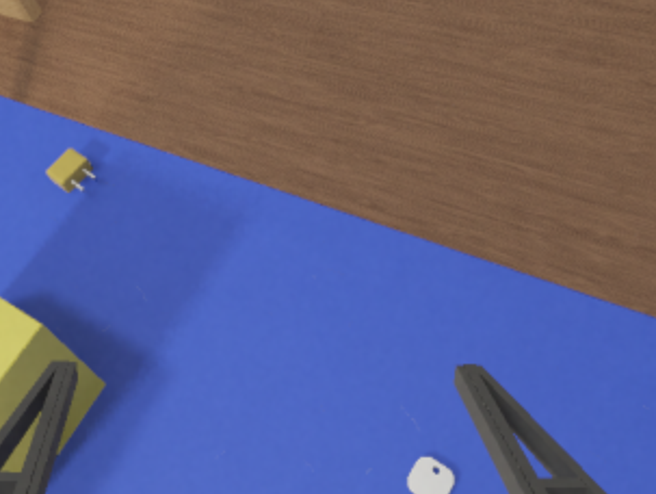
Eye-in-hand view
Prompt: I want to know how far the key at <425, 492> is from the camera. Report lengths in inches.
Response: Around 17 in.

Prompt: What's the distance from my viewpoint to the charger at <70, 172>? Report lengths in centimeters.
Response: 55 cm or so.

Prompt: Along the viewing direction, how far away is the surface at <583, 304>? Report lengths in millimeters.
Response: About 467 mm from the camera.

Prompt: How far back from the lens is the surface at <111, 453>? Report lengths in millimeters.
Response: The camera is 455 mm from the surface at <111, 453>.

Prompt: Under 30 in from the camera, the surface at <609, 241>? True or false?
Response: False

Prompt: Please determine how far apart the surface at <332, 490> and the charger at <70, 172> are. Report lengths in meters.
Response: Around 0.29 m.

